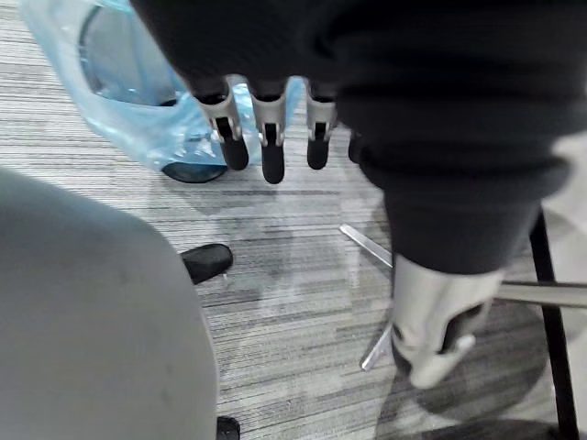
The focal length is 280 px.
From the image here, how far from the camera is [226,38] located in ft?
0.188

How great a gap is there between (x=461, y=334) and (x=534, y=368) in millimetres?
1012

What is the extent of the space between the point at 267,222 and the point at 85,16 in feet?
1.354

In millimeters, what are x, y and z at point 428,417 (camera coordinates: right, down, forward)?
(301, 451, 657)

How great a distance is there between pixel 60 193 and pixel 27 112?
1.772ft

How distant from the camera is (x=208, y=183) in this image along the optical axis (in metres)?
0.578

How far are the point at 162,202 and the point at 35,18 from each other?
1.093 ft

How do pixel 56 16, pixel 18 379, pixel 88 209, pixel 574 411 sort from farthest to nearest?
pixel 574 411 > pixel 56 16 > pixel 88 209 > pixel 18 379

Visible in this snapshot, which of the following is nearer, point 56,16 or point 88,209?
point 88,209

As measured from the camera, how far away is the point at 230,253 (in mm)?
561

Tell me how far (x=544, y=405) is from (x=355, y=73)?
1122 millimetres

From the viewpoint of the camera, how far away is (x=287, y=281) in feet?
1.970

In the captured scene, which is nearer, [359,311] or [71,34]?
[71,34]

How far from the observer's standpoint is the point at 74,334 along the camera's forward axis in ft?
0.354

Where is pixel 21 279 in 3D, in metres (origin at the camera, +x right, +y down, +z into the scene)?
(-0.102, 0.019, 0.100)

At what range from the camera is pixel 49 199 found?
5.17 inches

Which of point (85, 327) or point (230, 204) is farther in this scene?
point (230, 204)

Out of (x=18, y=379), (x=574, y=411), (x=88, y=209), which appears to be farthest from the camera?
(x=574, y=411)

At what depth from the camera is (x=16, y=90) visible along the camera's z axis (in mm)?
492

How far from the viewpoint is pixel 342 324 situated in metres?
0.626

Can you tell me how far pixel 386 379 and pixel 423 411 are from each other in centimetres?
12.5

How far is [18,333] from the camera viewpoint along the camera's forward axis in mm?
92

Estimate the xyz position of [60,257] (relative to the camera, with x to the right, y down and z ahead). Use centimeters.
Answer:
(-10.2, 1.2, 11.6)
